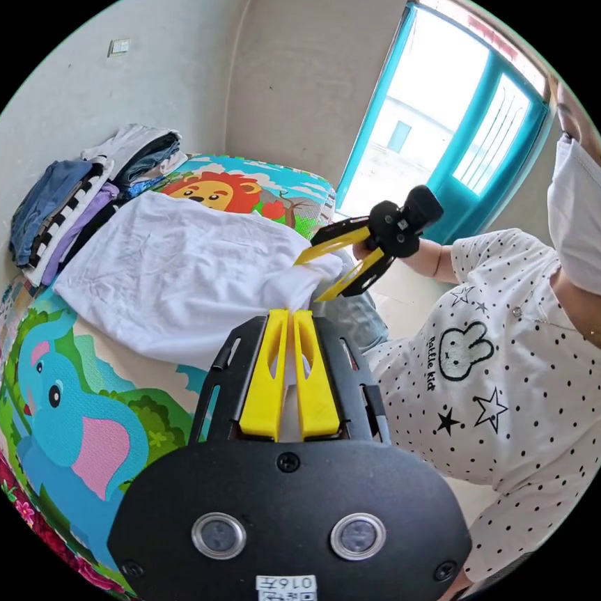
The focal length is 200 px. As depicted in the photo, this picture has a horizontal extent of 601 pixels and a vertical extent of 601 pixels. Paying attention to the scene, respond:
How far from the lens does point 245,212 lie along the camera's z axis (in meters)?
0.500

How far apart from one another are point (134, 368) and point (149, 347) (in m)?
0.056

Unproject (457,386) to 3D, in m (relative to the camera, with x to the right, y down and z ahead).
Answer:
(0.204, 0.109, 0.188)

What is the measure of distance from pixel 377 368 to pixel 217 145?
1.817 meters

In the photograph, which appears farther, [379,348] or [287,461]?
[379,348]

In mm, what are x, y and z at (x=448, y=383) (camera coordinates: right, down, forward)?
(200, 109, 203)

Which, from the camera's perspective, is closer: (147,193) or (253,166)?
(147,193)

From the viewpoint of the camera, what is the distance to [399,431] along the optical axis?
262mm

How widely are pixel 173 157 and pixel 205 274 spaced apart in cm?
65.8

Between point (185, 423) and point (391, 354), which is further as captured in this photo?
point (391, 354)

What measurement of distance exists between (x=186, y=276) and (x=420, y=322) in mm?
1611

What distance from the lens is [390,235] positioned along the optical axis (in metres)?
0.231

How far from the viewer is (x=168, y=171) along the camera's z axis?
21.94 inches

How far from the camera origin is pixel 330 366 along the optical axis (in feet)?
0.267

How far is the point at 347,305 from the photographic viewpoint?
54.0cm

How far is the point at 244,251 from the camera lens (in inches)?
15.10

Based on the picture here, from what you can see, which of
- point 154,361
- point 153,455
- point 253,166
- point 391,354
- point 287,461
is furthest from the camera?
point 253,166

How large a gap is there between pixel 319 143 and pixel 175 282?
1567 mm

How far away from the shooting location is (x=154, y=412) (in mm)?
219

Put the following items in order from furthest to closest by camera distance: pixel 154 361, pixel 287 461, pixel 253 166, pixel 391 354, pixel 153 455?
pixel 253 166
pixel 391 354
pixel 154 361
pixel 153 455
pixel 287 461

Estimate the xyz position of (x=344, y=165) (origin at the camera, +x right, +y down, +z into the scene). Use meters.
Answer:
(0.371, -1.126, 1.382)

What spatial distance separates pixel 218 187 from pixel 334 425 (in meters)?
0.708

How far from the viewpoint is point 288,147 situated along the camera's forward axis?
4.264 feet
